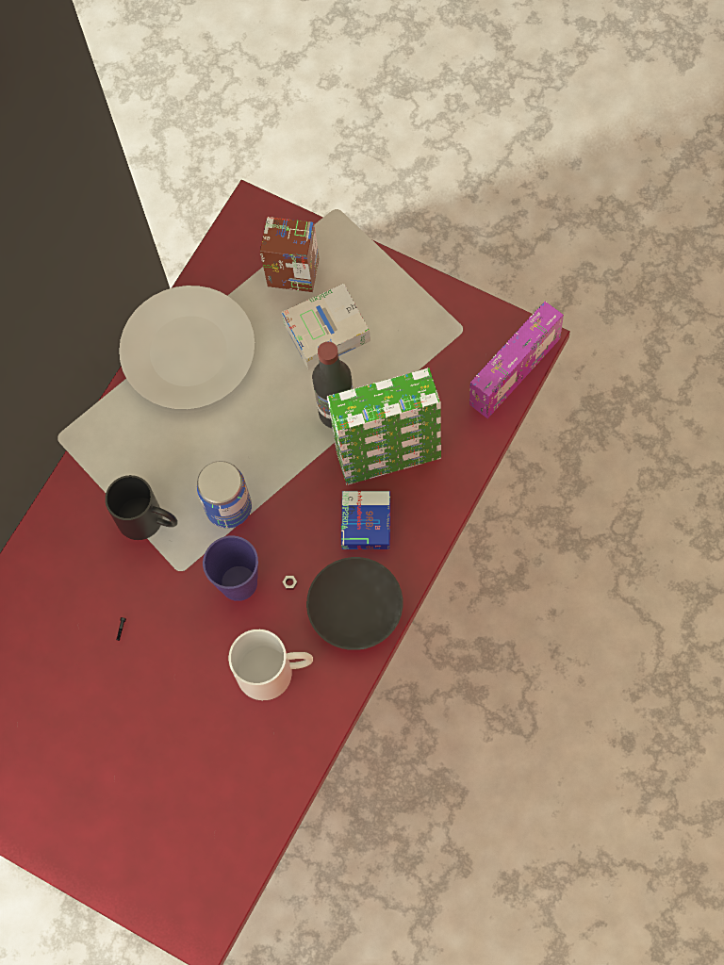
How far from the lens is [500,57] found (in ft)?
12.200

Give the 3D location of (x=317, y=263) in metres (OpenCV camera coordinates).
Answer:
(-0.074, -0.362, 2.718)

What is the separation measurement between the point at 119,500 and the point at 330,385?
1.261ft

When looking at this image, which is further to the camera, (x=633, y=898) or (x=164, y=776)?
(x=633, y=898)

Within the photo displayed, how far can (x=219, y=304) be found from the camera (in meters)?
2.698

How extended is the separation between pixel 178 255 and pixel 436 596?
954 millimetres

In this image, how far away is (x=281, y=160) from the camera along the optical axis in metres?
3.651

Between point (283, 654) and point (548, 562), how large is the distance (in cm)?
95.4

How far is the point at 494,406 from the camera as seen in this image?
2605 mm

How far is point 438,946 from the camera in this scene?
304.7 cm

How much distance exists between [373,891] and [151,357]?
1.114 m

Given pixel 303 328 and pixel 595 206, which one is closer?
pixel 303 328

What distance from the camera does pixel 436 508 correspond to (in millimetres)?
2572

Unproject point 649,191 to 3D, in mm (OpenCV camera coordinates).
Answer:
(627, -633, 3580)

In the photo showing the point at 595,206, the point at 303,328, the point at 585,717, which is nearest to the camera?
the point at 303,328

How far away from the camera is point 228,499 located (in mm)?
2471

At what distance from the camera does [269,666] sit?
2.492 metres
